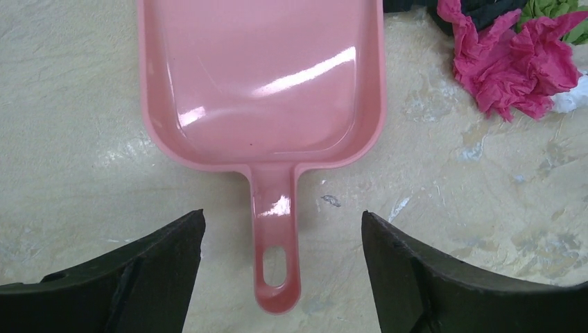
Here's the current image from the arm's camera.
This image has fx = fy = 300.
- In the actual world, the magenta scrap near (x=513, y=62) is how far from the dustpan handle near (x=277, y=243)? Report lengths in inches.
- It comes to 7.9in.
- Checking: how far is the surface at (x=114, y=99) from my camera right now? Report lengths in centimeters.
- Roughly 18.0cm.
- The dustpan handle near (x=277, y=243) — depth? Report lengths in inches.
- That's 6.9in.
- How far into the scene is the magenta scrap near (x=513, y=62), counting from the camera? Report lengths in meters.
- 0.203m from the camera.
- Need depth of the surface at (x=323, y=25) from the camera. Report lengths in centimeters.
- The camera is 19.4cm from the surface at (x=323, y=25).
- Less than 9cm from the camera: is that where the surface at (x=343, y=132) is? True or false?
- false
